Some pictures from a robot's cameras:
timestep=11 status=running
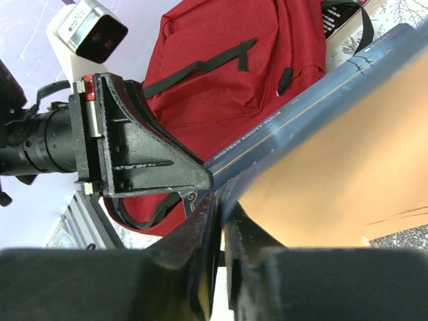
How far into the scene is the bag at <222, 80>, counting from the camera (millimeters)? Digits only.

379

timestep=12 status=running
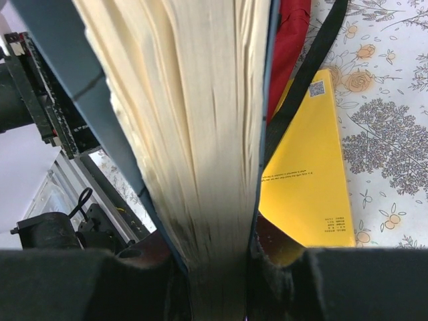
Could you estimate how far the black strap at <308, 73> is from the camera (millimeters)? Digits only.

367

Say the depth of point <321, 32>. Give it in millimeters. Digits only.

372

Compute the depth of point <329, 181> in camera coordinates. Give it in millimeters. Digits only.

326

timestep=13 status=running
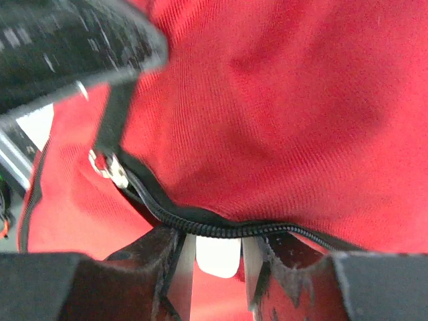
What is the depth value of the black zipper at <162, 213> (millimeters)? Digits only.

114

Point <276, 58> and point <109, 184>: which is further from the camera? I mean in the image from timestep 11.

point <276, 58>

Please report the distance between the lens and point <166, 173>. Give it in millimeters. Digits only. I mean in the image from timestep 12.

69

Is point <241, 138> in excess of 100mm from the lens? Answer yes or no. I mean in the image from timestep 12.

No.

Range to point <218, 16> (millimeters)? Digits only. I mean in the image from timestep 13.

111

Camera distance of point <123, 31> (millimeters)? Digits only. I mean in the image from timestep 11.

256

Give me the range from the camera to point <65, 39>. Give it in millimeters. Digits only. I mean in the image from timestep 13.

87

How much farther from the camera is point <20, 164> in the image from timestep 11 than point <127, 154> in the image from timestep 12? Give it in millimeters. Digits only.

179

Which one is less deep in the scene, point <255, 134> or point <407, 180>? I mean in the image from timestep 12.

point <255, 134>

